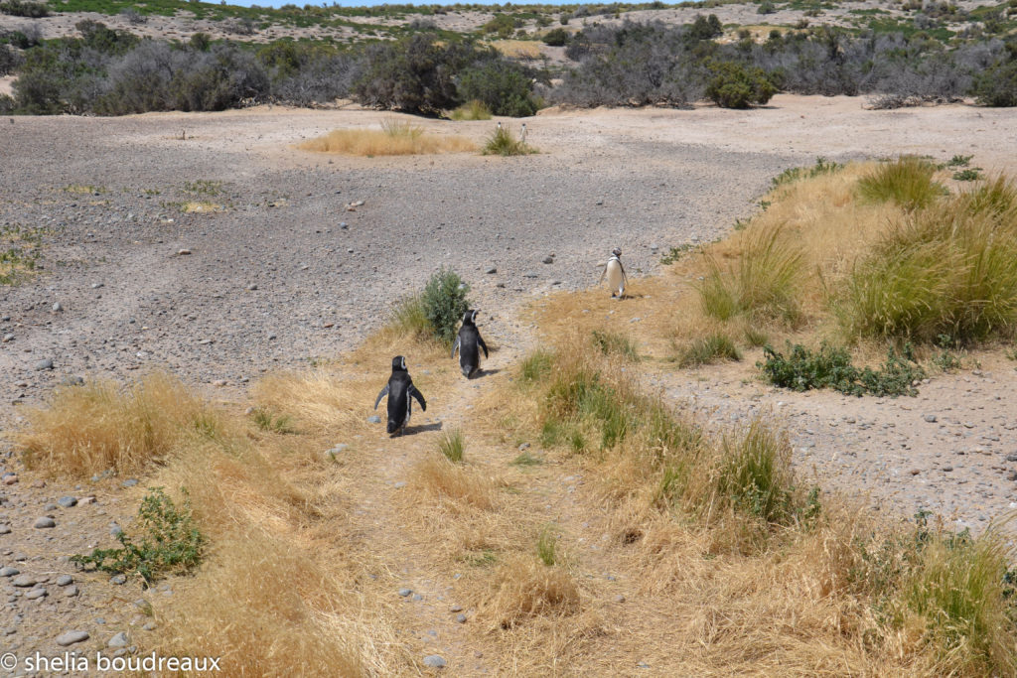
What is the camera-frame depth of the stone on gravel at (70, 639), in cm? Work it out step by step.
Edges: (56, 643), (88, 633)
Physical size across the line of sight: about 14.9 cm
Apparent size = sqrt((88 - 56)^2 + (643 - 633)^2) = 34 px
Focal length: about 810 px
Distance = focal length * physical size / apparent size = 810 * 14.9 / 34 = 355.0 cm
